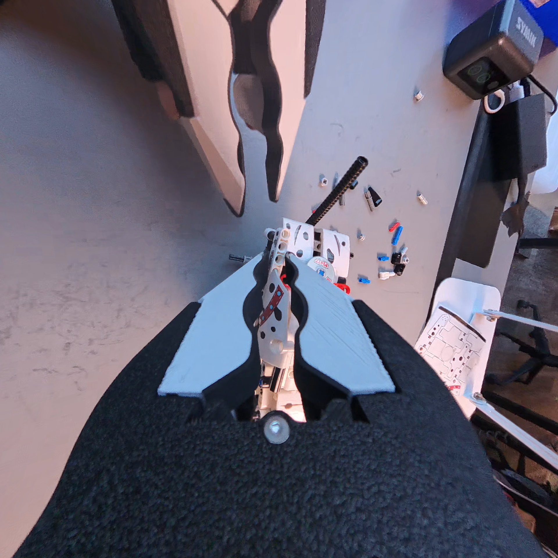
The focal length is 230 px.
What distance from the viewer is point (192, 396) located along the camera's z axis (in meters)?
0.062

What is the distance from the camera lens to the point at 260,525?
0.039 metres

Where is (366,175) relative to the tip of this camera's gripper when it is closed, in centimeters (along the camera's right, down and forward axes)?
(9.8, -10.1, 10.8)

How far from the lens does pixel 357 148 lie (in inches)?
9.91

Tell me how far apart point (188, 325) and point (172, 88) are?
0.335 ft

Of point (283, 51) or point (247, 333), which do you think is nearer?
point (247, 333)

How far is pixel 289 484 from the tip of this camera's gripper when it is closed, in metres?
0.121

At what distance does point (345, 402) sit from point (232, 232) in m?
0.178

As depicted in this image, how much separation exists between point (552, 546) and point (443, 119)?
215.2cm

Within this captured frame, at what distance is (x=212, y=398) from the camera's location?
0.063m

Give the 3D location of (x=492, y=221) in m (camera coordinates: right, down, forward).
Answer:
(0.331, -0.089, 0.363)

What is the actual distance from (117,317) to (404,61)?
0.389 m

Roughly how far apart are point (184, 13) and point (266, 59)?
0.043 m

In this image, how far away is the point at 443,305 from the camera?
0.336 metres

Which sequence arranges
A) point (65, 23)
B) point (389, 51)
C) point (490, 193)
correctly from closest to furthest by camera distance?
point (65, 23)
point (389, 51)
point (490, 193)

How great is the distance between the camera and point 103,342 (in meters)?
0.183

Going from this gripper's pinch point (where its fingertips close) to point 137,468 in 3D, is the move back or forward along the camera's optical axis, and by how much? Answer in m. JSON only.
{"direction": "back", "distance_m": 0.107}

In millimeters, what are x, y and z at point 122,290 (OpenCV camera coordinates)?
(-123, 9, 184)

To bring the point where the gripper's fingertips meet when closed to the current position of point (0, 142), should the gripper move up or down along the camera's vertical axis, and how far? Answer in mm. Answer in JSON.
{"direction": "up", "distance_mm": 72}

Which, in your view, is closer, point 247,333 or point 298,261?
point 247,333

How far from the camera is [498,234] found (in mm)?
374

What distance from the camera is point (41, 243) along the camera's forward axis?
0.530 feet

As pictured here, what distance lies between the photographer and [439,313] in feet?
1.070

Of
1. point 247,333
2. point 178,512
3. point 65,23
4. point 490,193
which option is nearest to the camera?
point 178,512

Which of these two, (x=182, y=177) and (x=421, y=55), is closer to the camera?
(x=182, y=177)

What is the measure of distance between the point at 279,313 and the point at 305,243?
5.3 cm

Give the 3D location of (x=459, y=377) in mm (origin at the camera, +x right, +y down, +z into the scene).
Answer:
(275, 149, 356)
